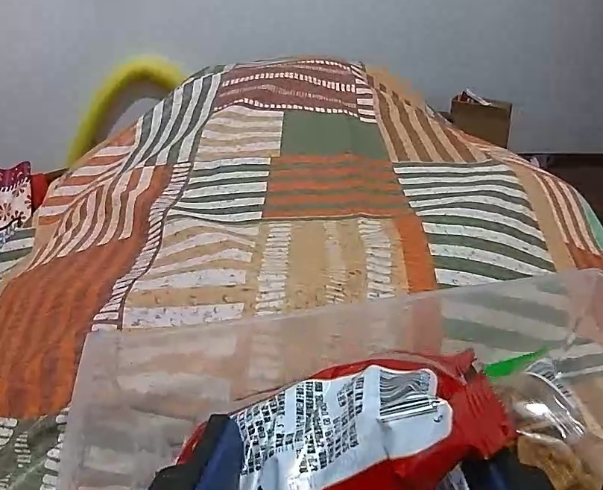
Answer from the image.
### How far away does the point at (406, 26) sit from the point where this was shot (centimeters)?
The camera is 142.3 cm from the point at (406, 26).

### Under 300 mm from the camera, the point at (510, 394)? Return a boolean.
true

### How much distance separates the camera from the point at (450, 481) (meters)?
Its depth is about 0.134 m.

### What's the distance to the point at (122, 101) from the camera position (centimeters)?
Somewhere near 131.4 cm.

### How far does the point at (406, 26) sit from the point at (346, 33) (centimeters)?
Roughly 21.4 cm in a straight line.

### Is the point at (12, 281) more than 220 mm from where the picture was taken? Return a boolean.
true

